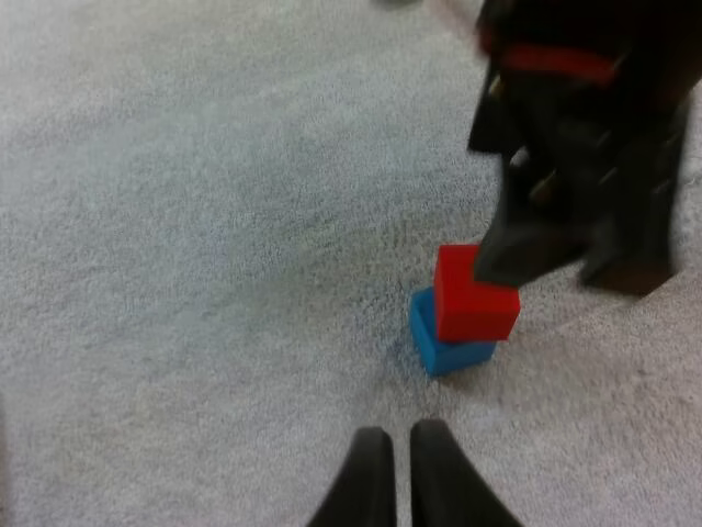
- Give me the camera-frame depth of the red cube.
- I'd say 30.9 cm.
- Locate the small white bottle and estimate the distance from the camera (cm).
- I can't answer that: there isn't a small white bottle in the photo.
